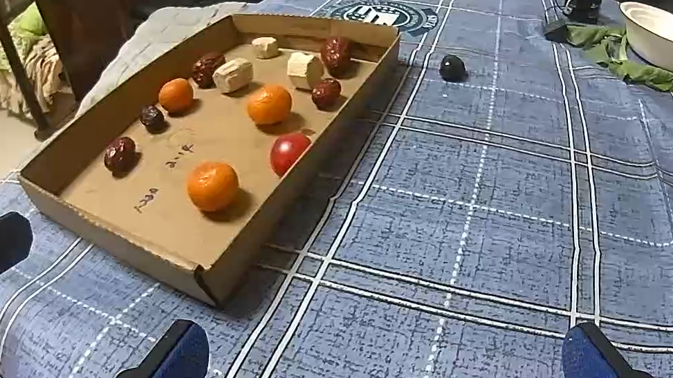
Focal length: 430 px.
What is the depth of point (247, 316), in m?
0.202
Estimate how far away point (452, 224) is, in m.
0.252
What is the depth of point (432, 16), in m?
0.505
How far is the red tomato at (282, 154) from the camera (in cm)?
27.4
